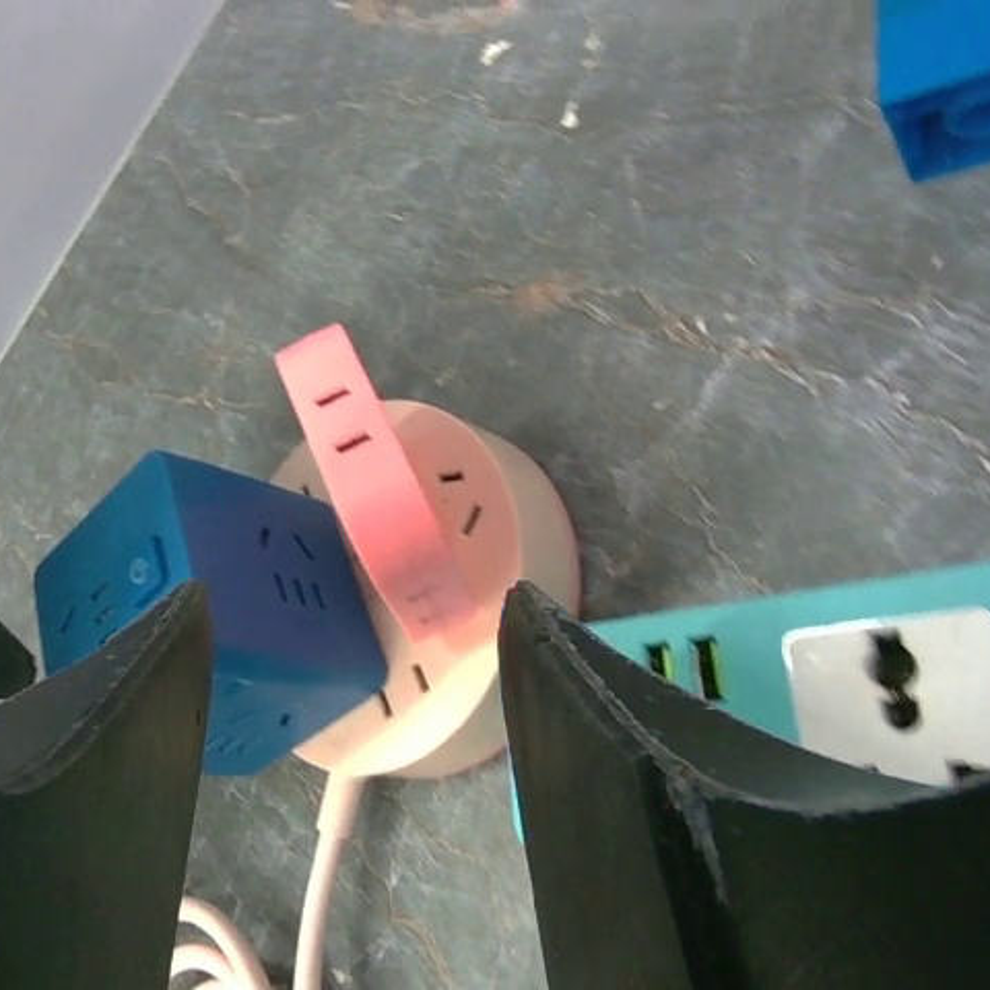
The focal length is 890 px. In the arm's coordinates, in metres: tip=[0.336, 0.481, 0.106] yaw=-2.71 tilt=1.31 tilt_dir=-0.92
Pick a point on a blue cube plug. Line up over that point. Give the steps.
Blue cube plug: pixel (190, 524)
Spot straight below the gripper: (601, 667)
Gap right in the picture ≈ -0.057 m
Gap up in the picture ≈ 0.027 m
Picture right, in the arm's axes = (cos(yaw), sin(yaw)) = (cos(-2.71), sin(-2.71)) = (-0.908, -0.418)
Picture up, in the arm's axes = (-sin(yaw), cos(yaw)) = (0.418, -0.908)
Move = gap right * picture right + gap up * picture up = -0.057 * (-0.908, -0.418) + 0.027 * (0.418, -0.908) = (0.063, -0.001) m
New position = tip + move = (0.336, 0.481) + (0.063, -0.001) = (0.399, 0.480) m
Length of the move = sqrt(0.063^2 + (-0.001)^2) = 0.063 m
Lined up before moving (within 0.02 m)? 0.063 >= 0.02, so no
